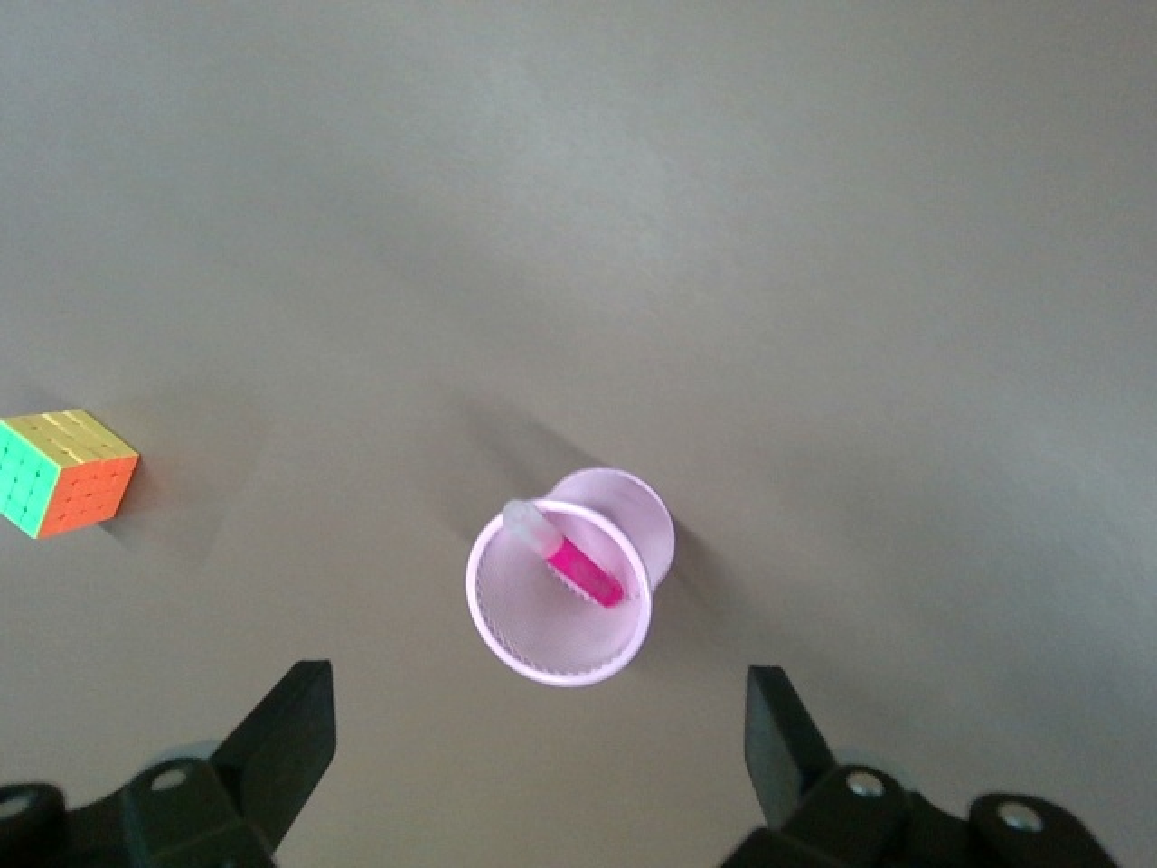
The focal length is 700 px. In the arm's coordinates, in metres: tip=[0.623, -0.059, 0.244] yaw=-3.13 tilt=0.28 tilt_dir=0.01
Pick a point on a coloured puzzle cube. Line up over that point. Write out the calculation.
Coloured puzzle cube: at (65, 469)
Spot straight below the gripper: (685, 512)
Offset right in the picture ≈ -0.394 m
Offset up in the picture ≈ 0.027 m
Picture right, in the arm's axes = (cos(yaw), sin(yaw)) = (cos(-3.13), sin(-3.13)) = (-1.000, -0.012)
Picture up, in the arm's axes = (-sin(yaw), cos(yaw)) = (0.012, -1.000)
Move = offset right × picture right + offset up × picture up = -0.394 × (-1.000, -0.012) + 0.027 × (0.012, -1.000) = (0.394, -0.022) m
New position = tip + move = (0.623, -0.059) + (0.394, -0.022) = (1.017, -0.081) m
Distance to move = √(0.394² + (-0.022)²) = 0.395 m
Lined up before the move (within 0.02 m)? 0.395 ≥ 0.02, so no
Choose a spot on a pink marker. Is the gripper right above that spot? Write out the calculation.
Pink marker: at (525, 519)
Spot straight below the gripper: (685, 512)
Offset right in the picture ≈ -0.056 m
Offset up in the picture ≈ 0.016 m
Picture right, in the arm's axes = (cos(yaw), sin(yaw)) = (cos(-3.13), sin(-3.13)) = (-1.000, -0.012)
Picture up, in the arm's axes = (-sin(yaw), cos(yaw)) = (0.012, -1.000)
Move = offset right × picture right + offset up × picture up = -0.056 × (-1.000, -0.012) + 0.016 × (0.012, -1.000) = (0.056, -0.015) m
New position = tip + move = (0.623, -0.059) + (0.056, -0.015) = (0.679, -0.074) m
Distance to move = √(0.056² + (-0.015)²) = 0.058 m
Lined up (within 0.02 m)? 0.058 ≥ 0.02, so no
